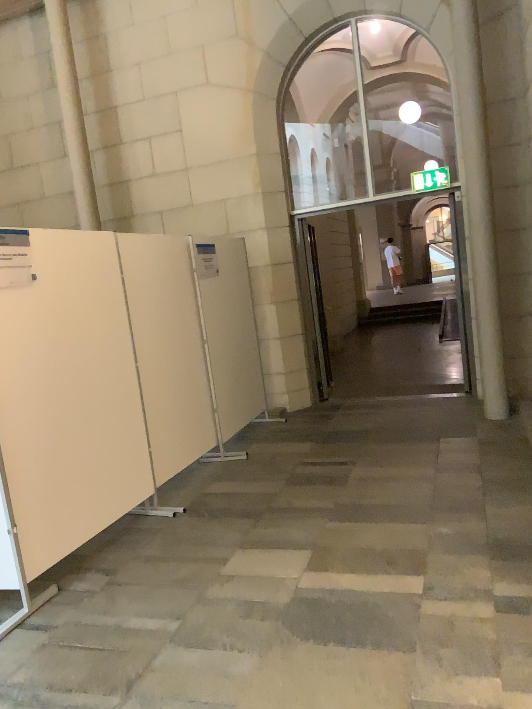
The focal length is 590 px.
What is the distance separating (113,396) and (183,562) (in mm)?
1121

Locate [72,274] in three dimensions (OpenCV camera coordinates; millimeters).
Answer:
(-1142, -458, 3453)

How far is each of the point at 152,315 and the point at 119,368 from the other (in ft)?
1.91

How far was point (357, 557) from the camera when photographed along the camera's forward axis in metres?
3.09

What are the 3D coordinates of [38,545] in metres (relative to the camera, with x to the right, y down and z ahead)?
(-1.19, 1.01, 3.08)

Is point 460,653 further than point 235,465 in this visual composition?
No

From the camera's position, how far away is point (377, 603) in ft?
8.65

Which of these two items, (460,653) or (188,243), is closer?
(460,653)

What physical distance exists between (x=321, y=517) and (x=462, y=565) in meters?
0.97

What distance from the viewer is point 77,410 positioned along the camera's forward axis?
3.41 m

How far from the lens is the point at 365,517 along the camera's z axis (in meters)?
3.55

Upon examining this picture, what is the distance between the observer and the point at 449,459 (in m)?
4.36

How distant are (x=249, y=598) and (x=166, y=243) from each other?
270cm

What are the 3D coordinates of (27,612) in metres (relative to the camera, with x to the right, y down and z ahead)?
(-1.19, 1.29, 2.94)

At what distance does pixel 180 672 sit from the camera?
2.33 meters

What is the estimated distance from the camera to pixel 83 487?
3.42 meters

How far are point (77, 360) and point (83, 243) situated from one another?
714 mm

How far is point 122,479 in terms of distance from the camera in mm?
3781

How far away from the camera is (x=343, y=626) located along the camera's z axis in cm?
251

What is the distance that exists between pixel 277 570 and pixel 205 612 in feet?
1.52
